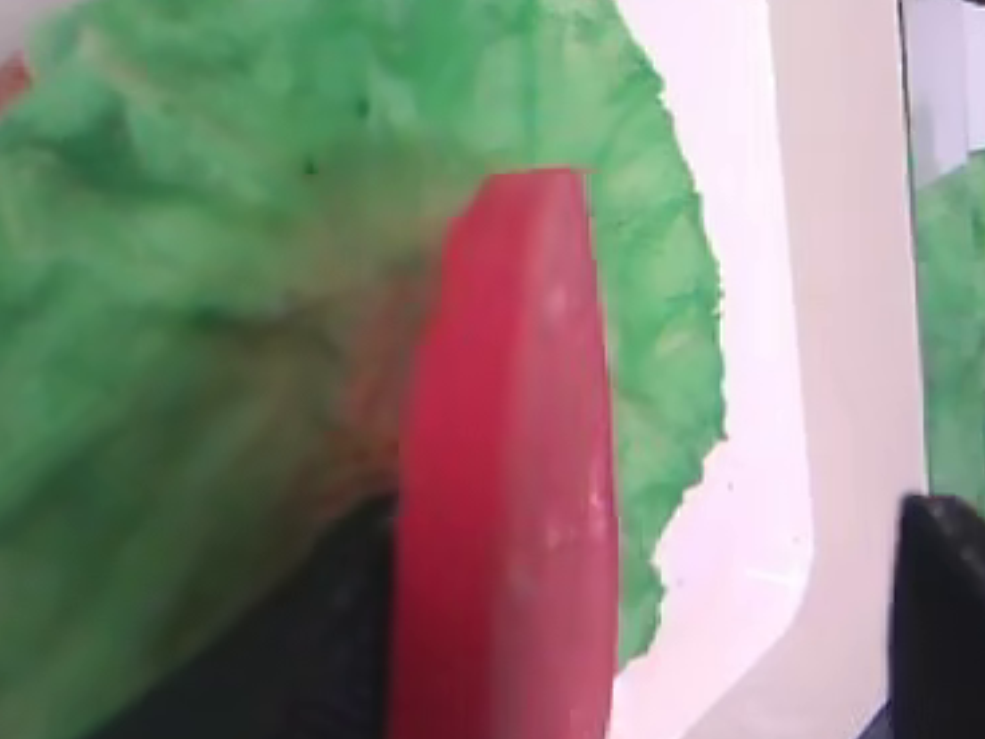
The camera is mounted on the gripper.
Seen from the gripper's frame, the fingertips reach the red tomato slice by moving 0.013 m to the left, 0.010 m up and 0.013 m back.
